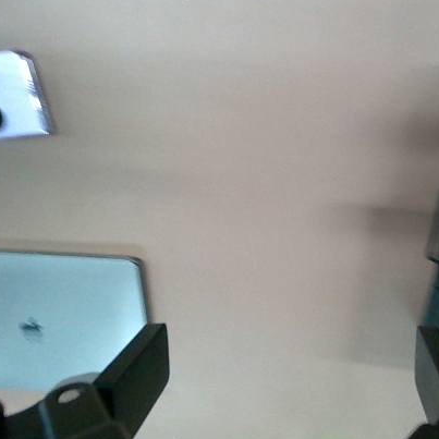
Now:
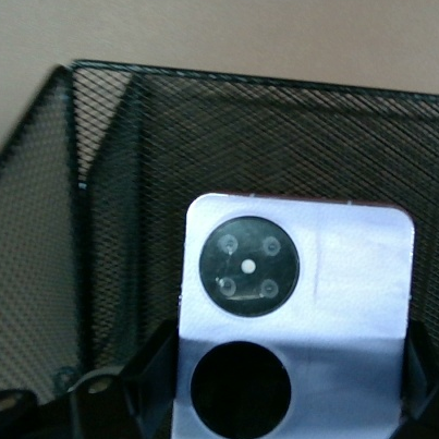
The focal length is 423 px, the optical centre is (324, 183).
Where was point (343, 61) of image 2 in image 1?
out of view
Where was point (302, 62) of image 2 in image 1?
out of view
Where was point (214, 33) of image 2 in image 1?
out of view
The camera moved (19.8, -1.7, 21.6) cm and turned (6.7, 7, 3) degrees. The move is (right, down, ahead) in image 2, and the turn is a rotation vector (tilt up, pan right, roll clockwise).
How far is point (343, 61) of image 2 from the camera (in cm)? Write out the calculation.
Same point in image 1: out of view, so can't triangulate
Estimated depth ≈ 23.1 cm
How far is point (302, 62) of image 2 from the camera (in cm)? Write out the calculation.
Same point in image 1: out of view, so can't triangulate
Estimated depth ≈ 22.9 cm
